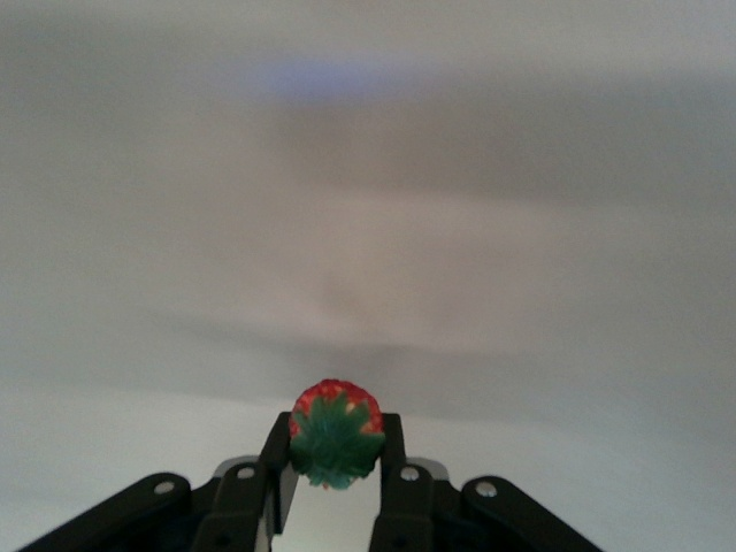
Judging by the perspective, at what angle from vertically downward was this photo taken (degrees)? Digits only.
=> 30
